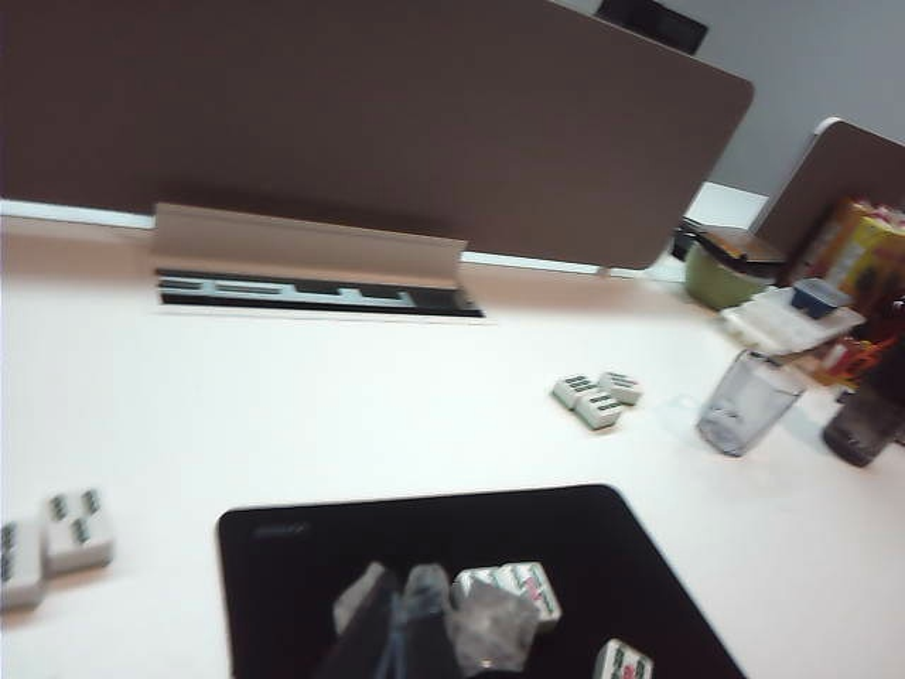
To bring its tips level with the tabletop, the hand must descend 29.3 centimetres.
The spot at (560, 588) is 0.0 centimetres above the tabletop.
